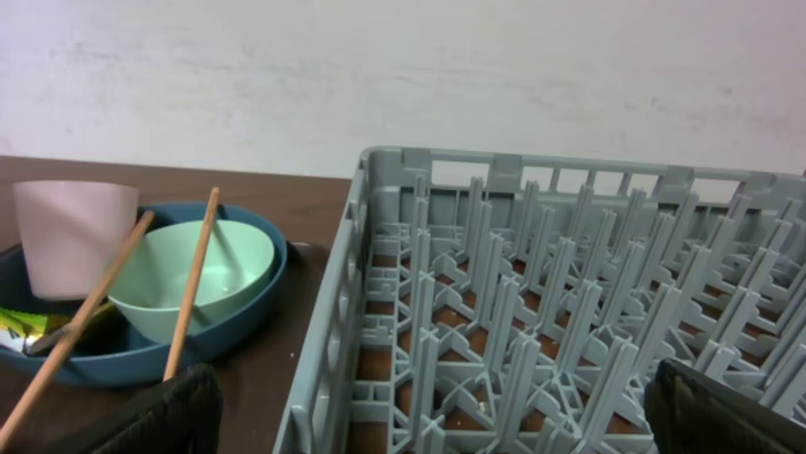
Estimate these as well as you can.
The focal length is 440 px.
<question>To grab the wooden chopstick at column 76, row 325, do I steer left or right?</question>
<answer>Left</answer>
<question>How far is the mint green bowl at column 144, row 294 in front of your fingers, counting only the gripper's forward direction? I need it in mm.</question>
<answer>Approximately 221 millimeters</answer>
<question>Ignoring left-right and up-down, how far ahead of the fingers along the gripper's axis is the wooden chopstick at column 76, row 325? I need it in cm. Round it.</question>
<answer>Approximately 14 centimeters</answer>
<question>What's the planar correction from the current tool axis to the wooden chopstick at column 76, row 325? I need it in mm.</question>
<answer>208 millimeters left, 81 millimeters down</answer>
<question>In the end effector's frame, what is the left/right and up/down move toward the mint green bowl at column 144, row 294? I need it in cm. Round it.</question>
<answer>22 centimeters left, 11 centimeters down</answer>
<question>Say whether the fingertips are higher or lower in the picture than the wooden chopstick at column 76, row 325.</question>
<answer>Lower</answer>
